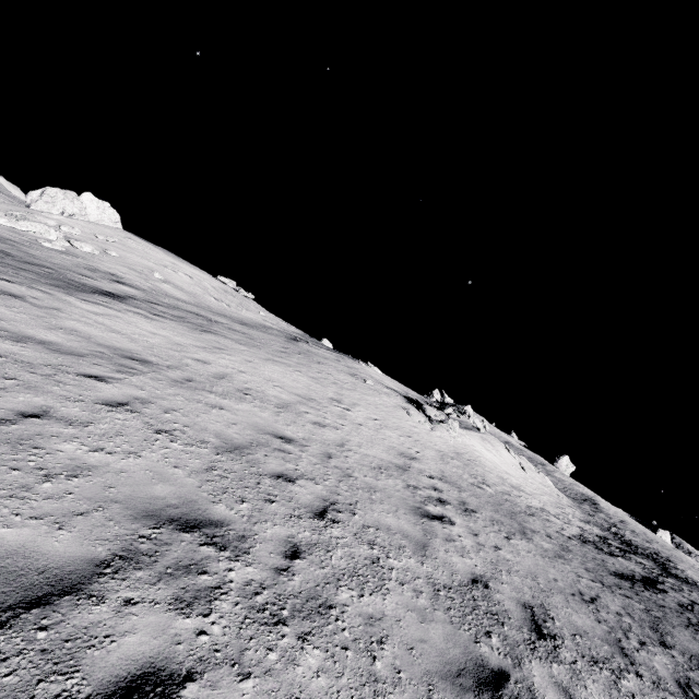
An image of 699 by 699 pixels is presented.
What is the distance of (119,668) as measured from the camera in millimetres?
2592

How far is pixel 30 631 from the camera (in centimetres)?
255

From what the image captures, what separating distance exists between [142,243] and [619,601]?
29.9 meters

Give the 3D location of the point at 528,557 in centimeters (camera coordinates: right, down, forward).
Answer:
(458, 534, 897)

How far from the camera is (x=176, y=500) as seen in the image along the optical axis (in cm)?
465

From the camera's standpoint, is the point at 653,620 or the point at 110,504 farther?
the point at 653,620

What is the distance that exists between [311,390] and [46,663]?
1137 cm

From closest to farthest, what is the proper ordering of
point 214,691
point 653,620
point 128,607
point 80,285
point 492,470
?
point 214,691, point 128,607, point 653,620, point 80,285, point 492,470

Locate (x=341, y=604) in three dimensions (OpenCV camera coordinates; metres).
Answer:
(-0.10, 3.14, 4.30)

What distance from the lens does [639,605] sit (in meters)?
9.51

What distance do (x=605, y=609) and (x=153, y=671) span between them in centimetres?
984

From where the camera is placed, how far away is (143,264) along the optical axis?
20.5 m

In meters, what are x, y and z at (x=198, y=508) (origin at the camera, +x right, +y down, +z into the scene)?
(-2.04, 2.14, 4.71)

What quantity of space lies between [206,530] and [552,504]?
19.1 metres

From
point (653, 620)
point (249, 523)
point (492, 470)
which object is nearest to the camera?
point (249, 523)

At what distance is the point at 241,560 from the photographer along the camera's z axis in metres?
4.20

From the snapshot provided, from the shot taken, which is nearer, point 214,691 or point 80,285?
point 214,691

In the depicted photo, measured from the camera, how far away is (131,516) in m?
4.05

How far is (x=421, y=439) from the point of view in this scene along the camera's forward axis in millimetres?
14953

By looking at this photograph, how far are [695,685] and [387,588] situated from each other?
688 cm

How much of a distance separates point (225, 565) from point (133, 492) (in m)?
1.53

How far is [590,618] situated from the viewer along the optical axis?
23.8 feet

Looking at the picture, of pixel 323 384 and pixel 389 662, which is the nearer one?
pixel 389 662
